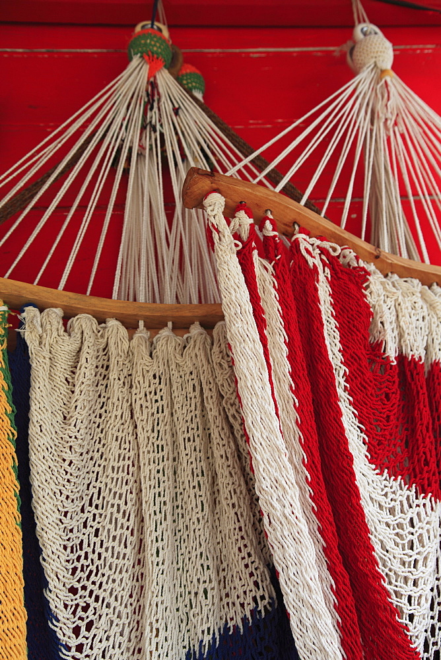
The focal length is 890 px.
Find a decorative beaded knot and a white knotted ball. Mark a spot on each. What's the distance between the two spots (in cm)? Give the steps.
Decorative beaded knot: at (151, 49), depth ≈ 119.9 cm
White knotted ball: at (370, 49), depth ≈ 123.0 cm
Offset in the image plane ≈ 30.0 cm
Depth offset = 123.0 - 119.9 = 3.1 cm
Total distance = √(offset in the image plane² + depth offset²) = √(30.0² + 3.1²) = 30.2 cm
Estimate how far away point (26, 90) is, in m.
1.31
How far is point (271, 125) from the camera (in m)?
1.33
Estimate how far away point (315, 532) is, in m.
0.85
